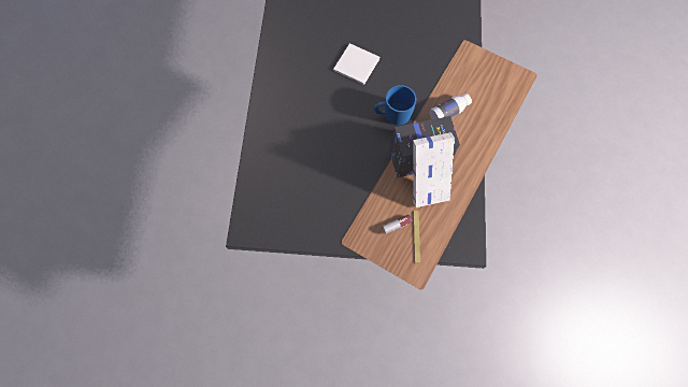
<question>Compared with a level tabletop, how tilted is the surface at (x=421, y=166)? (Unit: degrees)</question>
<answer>63</answer>
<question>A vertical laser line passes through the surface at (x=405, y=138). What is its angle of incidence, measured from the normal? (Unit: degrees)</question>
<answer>0</answer>
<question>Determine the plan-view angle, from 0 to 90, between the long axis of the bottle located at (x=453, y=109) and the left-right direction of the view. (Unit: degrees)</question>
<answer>31</answer>
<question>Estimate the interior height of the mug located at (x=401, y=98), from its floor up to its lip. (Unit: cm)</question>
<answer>7.4</answer>
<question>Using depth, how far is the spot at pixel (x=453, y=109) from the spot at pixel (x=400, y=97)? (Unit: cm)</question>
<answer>13.7</answer>
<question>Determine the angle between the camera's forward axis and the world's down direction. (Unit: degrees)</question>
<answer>19</answer>
